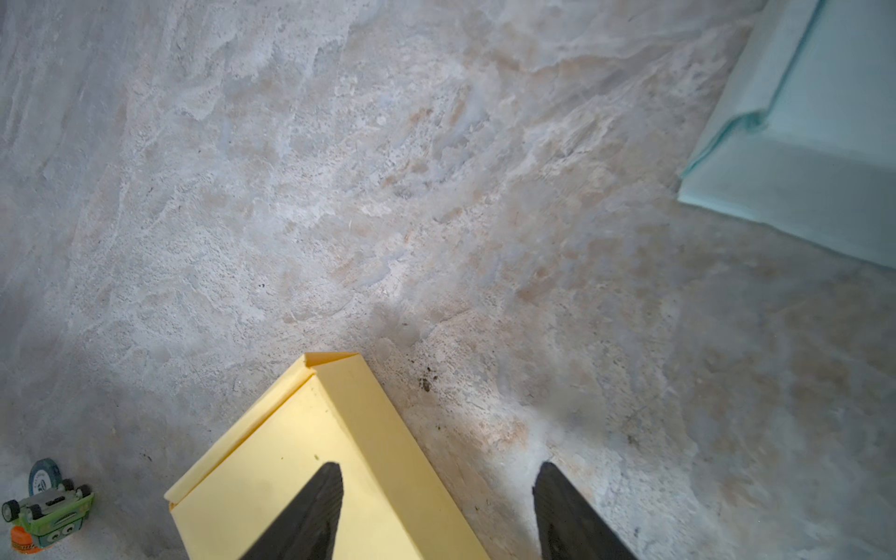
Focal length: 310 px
How much approach distance remains between the fingertips and the small toy car (centimetres)? Return JSON. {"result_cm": 7.6}
my fingertips and the yellow box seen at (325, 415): how far apart (centimetres)? Return JSON. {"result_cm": 4.9}
I'd like to know the vertical offset, gripper frame, from my fingers' line to the small toy car. Give it in centimetres. Return JSON. Count down as positive. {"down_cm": 13.2}
